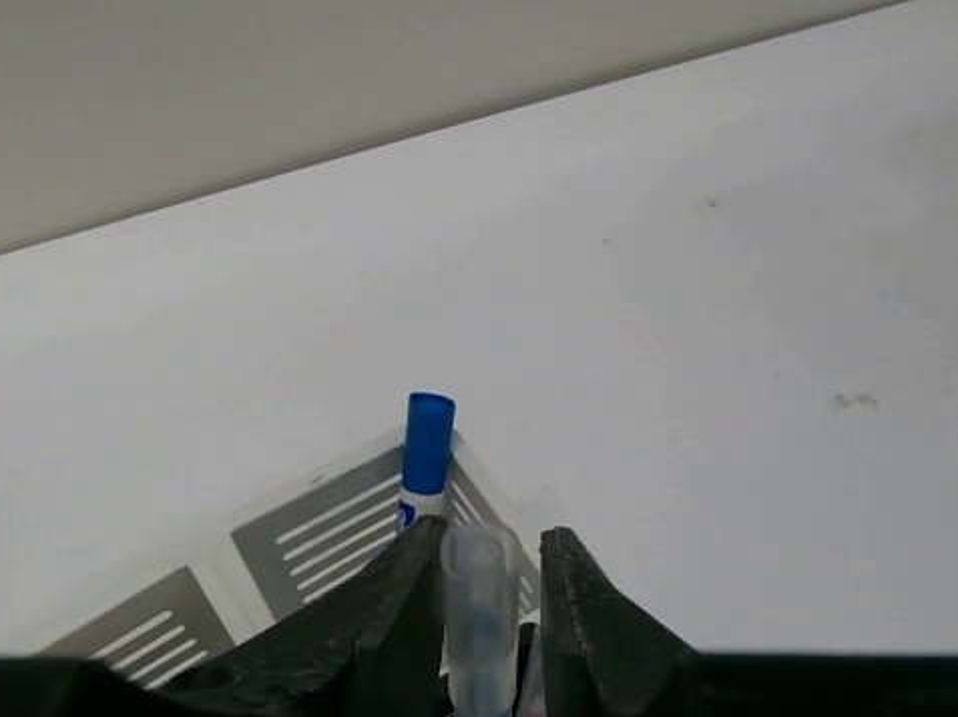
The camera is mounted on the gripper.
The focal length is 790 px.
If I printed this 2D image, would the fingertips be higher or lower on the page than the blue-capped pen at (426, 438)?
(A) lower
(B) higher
(A) lower
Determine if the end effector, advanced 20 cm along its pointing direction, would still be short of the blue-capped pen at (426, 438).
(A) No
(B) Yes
(A) No
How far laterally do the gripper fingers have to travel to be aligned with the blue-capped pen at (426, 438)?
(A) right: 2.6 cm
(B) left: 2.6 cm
(B) left: 2.6 cm
